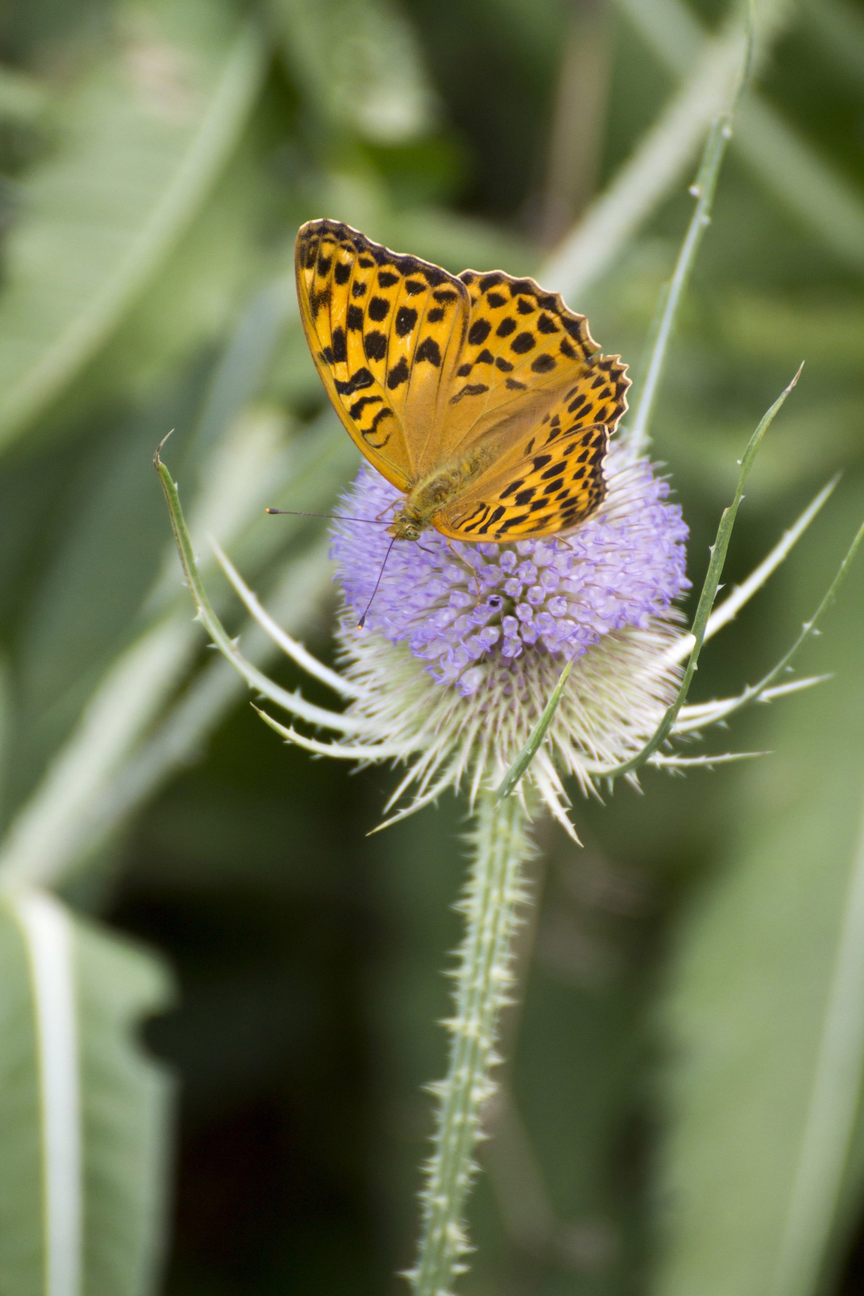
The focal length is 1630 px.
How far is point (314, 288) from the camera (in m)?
0.185
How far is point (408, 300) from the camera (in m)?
0.187
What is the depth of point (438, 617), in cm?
18.8
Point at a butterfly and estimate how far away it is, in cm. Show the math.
Location: (460, 387)
Edge pixels: (297, 244), (597, 506)
Size in pixels = sqrt((597 - 297)**2 + (506 - 244)**2) = 398 px
Real size ~ 4.6 cm
Depth = focal length * real size / size in pixels = 1630 * 4.6 / 398 = 18.8 cm
